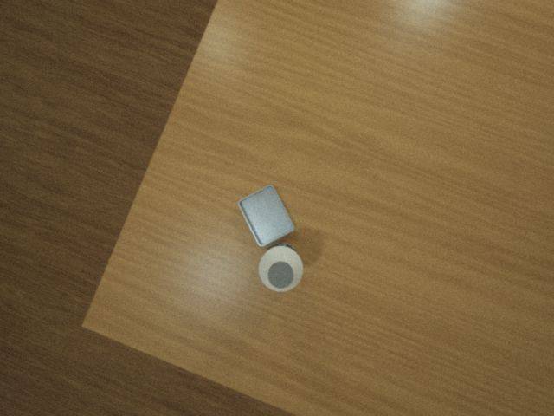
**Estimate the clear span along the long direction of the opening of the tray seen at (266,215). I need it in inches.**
3 inches

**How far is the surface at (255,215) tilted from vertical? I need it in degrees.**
90 degrees

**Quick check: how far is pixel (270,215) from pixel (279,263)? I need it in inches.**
7 inches

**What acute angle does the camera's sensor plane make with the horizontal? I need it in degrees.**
3 degrees

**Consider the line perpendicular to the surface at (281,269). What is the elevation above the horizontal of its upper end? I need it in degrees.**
90 degrees

